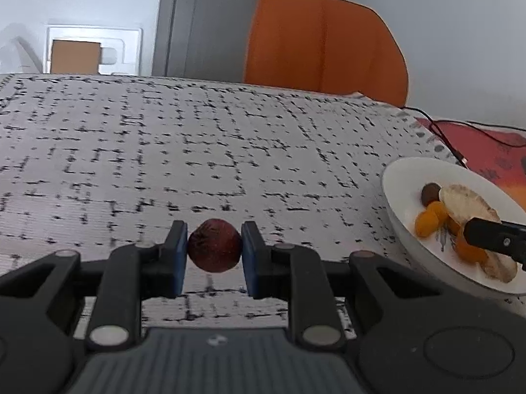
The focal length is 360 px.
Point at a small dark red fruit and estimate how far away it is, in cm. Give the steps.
Pixel: (215, 241)
Endpoints: (196, 265), (234, 228)
Span in the image = sqrt((234 - 196)^2 + (265 - 228)^2) = 53 px
Actual span ≈ 2.0 cm
Depth = focal length * actual span / span in the image = 360 * 2.0 / 53 = 13.6 cm
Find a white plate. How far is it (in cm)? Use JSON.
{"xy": [404, 178], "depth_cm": 33.7}
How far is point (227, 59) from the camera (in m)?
1.776
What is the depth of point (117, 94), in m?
0.464
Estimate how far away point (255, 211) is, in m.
0.303
